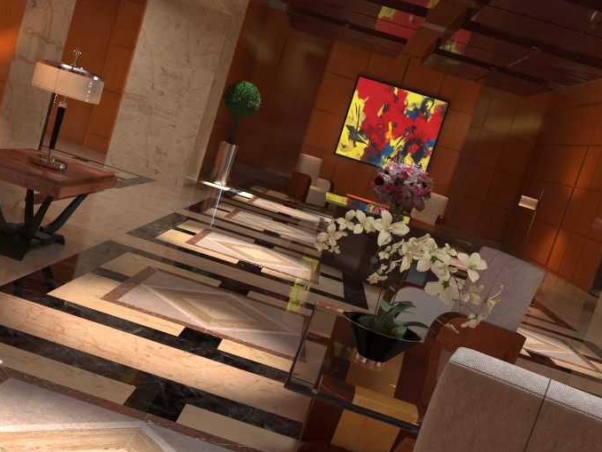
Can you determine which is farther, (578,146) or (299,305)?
(578,146)

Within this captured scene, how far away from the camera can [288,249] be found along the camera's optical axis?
9.17 metres

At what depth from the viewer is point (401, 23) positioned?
38.4ft

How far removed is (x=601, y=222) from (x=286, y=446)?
1090 cm

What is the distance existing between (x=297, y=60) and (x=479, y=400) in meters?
17.8

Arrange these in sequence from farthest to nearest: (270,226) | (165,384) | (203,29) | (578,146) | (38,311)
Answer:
(578,146)
(203,29)
(270,226)
(38,311)
(165,384)

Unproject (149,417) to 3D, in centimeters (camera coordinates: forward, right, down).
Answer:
(322, -63, 79)

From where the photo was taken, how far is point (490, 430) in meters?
1.60

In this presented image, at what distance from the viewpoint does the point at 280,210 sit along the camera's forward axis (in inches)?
527

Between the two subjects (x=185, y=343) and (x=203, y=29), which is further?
(x=203, y=29)

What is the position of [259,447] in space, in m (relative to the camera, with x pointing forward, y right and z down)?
(3.28, -0.17, 0.93)

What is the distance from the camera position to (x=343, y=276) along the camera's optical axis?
27.6 ft

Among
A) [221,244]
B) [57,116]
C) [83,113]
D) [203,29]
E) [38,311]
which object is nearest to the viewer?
[38,311]

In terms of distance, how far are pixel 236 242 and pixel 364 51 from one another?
365 inches

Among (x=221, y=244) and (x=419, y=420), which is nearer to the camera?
(x=419, y=420)

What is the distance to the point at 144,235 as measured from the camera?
23.6ft

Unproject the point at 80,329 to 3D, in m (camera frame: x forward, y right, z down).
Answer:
(4.03, -1.15, 0.54)

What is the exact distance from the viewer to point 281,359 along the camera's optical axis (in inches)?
184

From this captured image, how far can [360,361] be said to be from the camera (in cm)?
319

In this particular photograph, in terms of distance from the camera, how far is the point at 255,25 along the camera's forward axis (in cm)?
1727

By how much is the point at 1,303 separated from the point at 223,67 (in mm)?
9235

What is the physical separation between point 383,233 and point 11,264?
2.78 metres

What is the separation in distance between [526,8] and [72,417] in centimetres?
724
